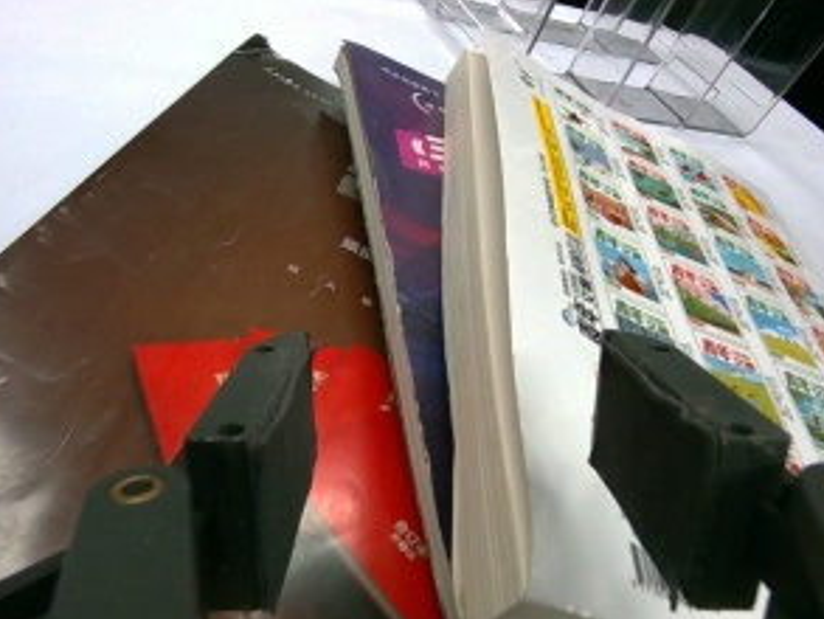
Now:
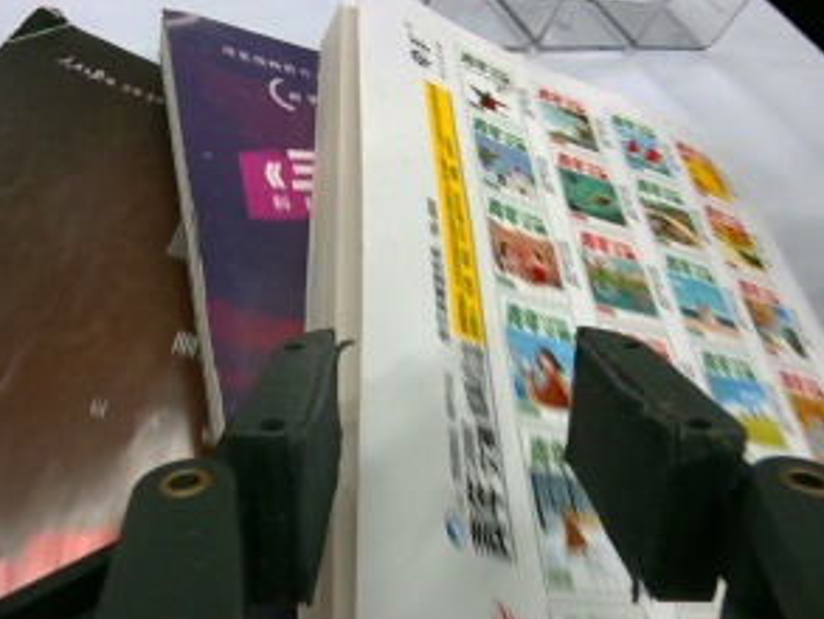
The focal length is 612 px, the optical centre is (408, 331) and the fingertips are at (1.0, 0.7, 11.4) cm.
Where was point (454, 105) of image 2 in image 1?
[552, 113]
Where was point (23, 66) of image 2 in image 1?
[242, 68]
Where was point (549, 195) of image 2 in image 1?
[623, 181]
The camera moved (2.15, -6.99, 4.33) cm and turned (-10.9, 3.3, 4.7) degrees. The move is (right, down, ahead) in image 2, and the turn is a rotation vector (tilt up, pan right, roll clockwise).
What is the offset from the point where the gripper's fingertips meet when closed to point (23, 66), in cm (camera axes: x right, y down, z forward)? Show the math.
Same point in image 1: (242, 68)
Lens distortion: small
Corrected for the turn = (242, 68) rotated by (10.9, -3.3, -4.7) degrees = (154, -73)
Parallax in y = -73 - 66 = -139 px
Pixels from centre = -73 - 331 = -404 px
Depth = (focal length · move down - pixels from centre · move ahead) / parallax = (612 · (-6.99) - (-404) · 4.33) / (-139) = (-4277.88 - (-1749.32)) / (-139) = -2528.56 / (-139) = 18.2 cm
Right of the camera ≈ -11.6 cm
Down from the camera ≈ -8.0 cm
Offset = (right, down, depth) - fingertips = (-11.6, -8.0, 18.2) - (1.0, 0.7, 11.4) = (-12.6, -8.7, 6.8) cm
Between the fingers? no
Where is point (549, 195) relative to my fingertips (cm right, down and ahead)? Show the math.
Same point in image 1: (623, 181)
Lens distortion: small
Corrected for the turn = (623, 181) rotated by (10.9, -3.3, -4.7) degrees = (579, 37)
Parallax in y = 37 - 195 = -158 px
Pixels from centre = 37 - 331 = -294 px
Depth = (focal length · move down - pixels from centre · move ahead) / parallax = (612 · (-6.99) - (-294) · 4.33) / (-158) = (-4277.88 - (-1273.02)) / (-158) = -3004.86 / (-158) = 19.0 cm
Right of the camera = (x - centre x) · depth / focal length = (549 - 408) · 19.0 / 612 = 4.4 cm
Down from the camera = (y - centre y) · depth / focal length = (195 - 331) · 19.0 / 612 = -4.2 cm
Offset = (right, down, depth) - fingertips = (4.4, -4.2, 19.0) - (1.0, 0.7, 11.4) = (3.4, -4.9, 7.6) cm
Between the fingers? no
